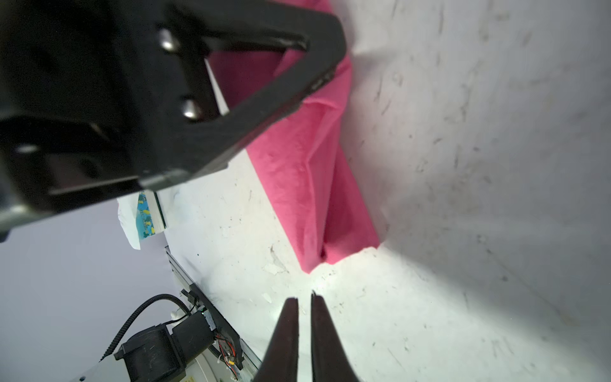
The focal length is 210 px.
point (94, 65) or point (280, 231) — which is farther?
point (280, 231)

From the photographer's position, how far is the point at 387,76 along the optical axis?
0.083 m

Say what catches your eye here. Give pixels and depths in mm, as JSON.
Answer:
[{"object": "magenta-pink paper napkin", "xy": [317, 185], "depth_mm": 90}]

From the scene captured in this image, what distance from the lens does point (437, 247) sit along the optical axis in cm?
8.8

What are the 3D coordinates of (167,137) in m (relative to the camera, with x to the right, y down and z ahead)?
(-0.043, -0.014, 0.068)

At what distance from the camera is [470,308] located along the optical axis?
0.086 m

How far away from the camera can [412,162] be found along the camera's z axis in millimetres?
86

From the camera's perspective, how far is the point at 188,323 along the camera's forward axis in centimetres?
37.5

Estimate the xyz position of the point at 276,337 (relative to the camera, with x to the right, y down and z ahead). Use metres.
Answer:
(-0.008, 0.046, 0.070)

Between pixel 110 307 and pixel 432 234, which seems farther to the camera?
pixel 110 307

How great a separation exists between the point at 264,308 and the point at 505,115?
0.243 m

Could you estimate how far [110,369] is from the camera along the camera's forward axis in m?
0.282

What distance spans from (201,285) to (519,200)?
47.3 centimetres

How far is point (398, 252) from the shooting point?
0.332 feet

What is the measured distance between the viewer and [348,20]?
8.7 cm

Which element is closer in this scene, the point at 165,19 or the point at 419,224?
the point at 165,19

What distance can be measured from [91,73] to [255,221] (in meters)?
0.145

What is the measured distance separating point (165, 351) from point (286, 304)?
0.368m
